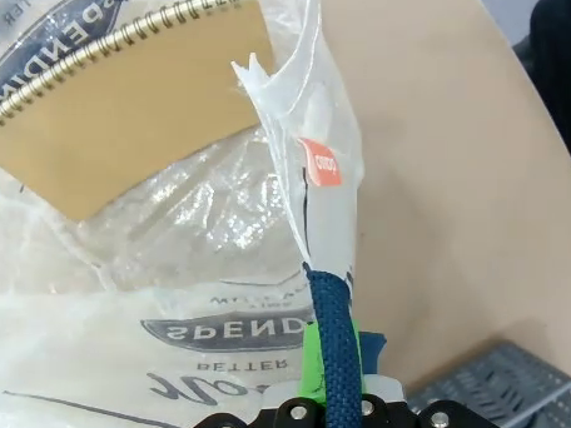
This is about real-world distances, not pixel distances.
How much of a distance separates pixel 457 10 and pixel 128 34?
11.16 inches

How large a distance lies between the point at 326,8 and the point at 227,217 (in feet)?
0.657

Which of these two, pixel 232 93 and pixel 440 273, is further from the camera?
pixel 440 273

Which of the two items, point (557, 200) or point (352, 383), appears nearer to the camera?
point (352, 383)

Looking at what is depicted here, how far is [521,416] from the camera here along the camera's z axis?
245 millimetres

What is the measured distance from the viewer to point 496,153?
0.366 meters

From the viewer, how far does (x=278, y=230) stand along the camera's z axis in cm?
37.2

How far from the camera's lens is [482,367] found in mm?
348

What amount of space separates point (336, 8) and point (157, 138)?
18.9cm

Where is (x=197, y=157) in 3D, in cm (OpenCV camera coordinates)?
(-7.3, -4.8, 37.0)

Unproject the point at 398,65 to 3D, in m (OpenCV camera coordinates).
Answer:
(0.096, -0.128, 0.366)

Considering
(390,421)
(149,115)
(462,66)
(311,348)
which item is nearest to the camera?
(390,421)

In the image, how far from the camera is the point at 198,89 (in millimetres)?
302

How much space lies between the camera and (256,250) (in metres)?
0.373

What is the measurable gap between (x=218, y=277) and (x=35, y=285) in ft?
0.589

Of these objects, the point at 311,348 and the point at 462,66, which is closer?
the point at 311,348

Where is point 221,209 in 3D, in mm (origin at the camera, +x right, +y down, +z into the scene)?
(-54, -4, 375)

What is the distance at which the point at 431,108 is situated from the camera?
1.204ft

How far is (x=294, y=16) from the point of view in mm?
368

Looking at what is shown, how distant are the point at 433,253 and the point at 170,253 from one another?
0.224m

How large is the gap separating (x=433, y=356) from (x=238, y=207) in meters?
0.217

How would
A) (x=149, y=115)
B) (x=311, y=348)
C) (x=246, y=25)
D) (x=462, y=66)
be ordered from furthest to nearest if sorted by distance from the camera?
(x=462, y=66), (x=149, y=115), (x=246, y=25), (x=311, y=348)

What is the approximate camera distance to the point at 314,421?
0.320ft
